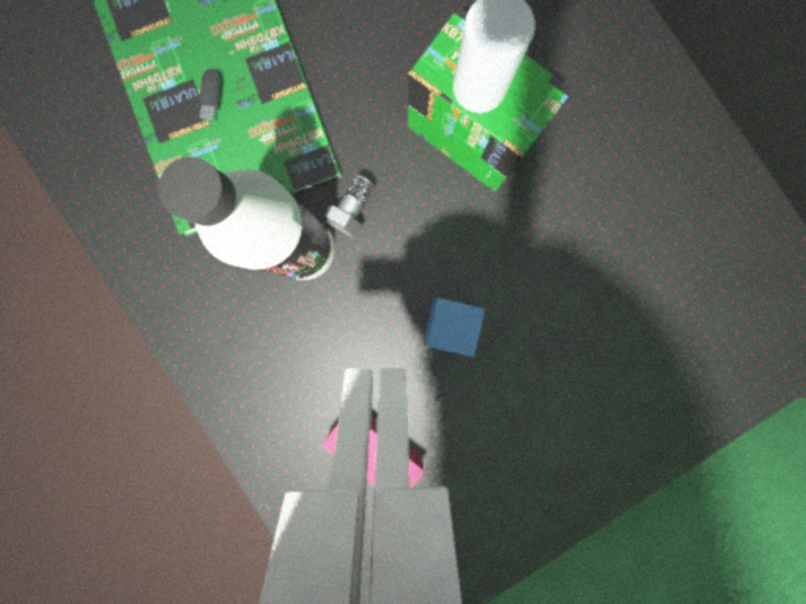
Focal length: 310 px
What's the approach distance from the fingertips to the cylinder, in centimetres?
14.5 cm
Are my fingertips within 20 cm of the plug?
no
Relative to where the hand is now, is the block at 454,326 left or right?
right
